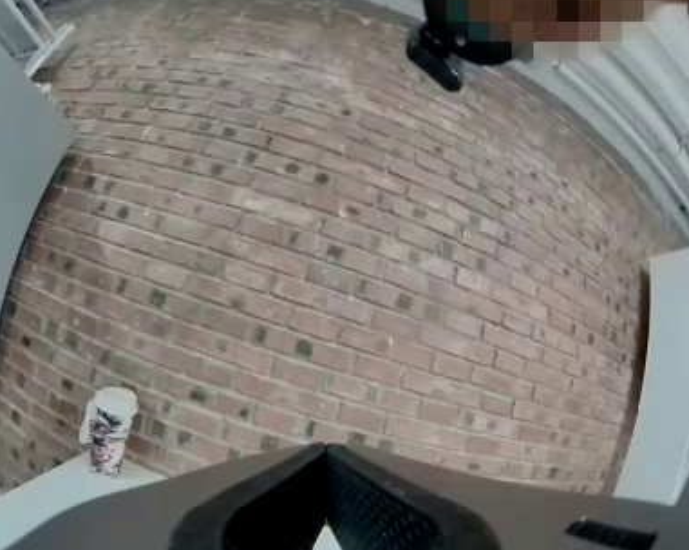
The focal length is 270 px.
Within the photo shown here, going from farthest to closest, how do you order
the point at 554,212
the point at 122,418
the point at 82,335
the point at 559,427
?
the point at 554,212, the point at 559,427, the point at 82,335, the point at 122,418

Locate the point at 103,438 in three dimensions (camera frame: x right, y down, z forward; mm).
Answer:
(-461, 303, 349)

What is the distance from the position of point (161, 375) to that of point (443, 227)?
0.783 m

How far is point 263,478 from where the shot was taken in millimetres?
69

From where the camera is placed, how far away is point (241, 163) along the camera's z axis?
64.5cm

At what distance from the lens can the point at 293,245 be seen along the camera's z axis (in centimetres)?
62.5

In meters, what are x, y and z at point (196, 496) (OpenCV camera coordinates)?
(-0.042, 0.063, 0.056)

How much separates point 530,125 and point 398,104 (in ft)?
1.852

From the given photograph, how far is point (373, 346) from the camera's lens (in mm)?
610

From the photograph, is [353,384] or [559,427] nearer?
[353,384]

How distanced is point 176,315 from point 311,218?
38.7 centimetres

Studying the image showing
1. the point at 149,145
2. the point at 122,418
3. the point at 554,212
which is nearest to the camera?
the point at 122,418

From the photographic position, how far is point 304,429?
1.764 feet

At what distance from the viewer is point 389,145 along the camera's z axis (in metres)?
0.740

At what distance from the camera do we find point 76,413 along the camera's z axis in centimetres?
42.9

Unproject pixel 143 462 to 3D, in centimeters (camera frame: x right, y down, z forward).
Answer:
(-46.2, 42.4, 44.2)

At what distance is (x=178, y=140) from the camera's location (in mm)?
629

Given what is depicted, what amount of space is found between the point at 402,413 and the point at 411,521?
0.606 m

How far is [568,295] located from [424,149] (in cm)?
65.1

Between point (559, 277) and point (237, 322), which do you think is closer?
point (237, 322)

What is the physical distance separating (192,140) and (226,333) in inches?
20.42

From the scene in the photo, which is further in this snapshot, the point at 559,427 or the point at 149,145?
the point at 559,427

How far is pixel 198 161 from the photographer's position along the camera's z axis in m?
0.625
